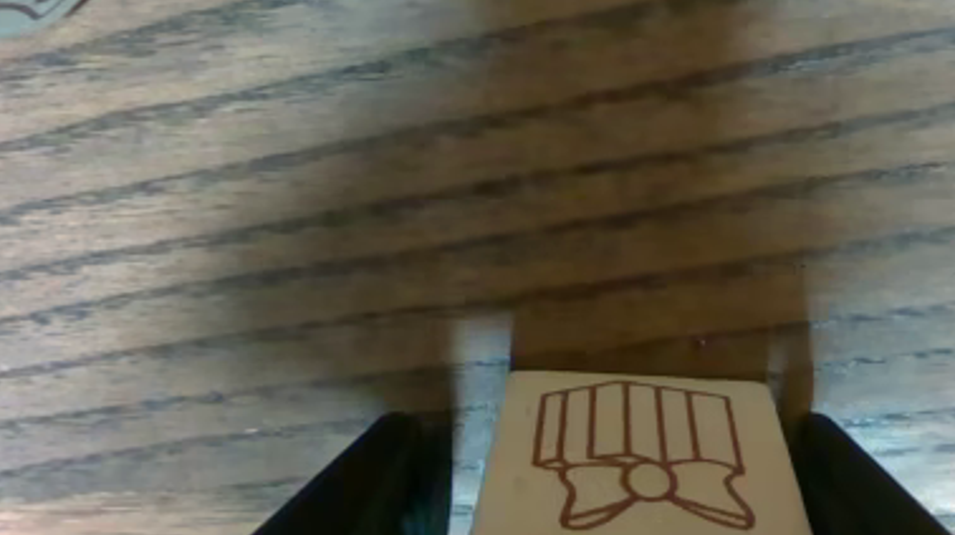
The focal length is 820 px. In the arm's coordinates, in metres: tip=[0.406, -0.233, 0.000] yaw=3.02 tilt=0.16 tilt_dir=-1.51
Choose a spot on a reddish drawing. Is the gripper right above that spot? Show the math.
Reddish drawing: pixel (632, 437)
Going straight down, the gripper lands at: (581, 439)
Error right in the picture: about 0.006 m
Error up in the picture: about 0.010 m
Picture right, in the arm's axes = (cos(yaw), sin(yaw)) = (cos(3.02), sin(3.02)) = (-0.993, 0.121)
Picture up, in the arm's axes = (-sin(yaw), cos(yaw)) = (-0.121, -0.993)
Move = error right * picture right + error up * picture up = 0.006 * (-0.993, 0.121) + 0.010 * (-0.121, -0.993) = (-0.007, -0.009) m
New position = tip + move = (0.406, -0.233) + (-0.007, -0.009) = (0.399, -0.242) m
Distance to move = sqrt((-0.007)^2 + (-0.009)^2) = 0.011 m
Lined up (within 0.02 m)? 0.011 < 0.02, so yes
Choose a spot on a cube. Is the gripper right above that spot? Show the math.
Cube: pixel (640, 518)
Going straight down, the gripper lands at: (581, 439)
Error right in the picture: about 0.006 m
Error up in the picture: about 0.009 m, ignoring height (the point only appears below the landing spot because of the viewpoint)
Picture right, in the arm's axes = (cos(yaw), sin(yaw)) = (cos(3.02), sin(3.02)) = (-0.993, 0.121)
Picture up, in the arm's axes = (-sin(yaw), cos(yaw)) = (-0.121, -0.993)
Move = error right * picture right + error up * picture up = 0.006 * (-0.993, 0.121) + 0.009 * (-0.121, -0.993) = (-0.007, -0.008) m
New position = tip + move = (0.406, -0.233) + (-0.007, -0.008) = (0.399, -0.241) m
Distance to move = sqrt((-0.007)^2 + (-0.008)^2) = 0.011 m
Lined up (within 0.02 m)? 0.011 < 0.02, so yes
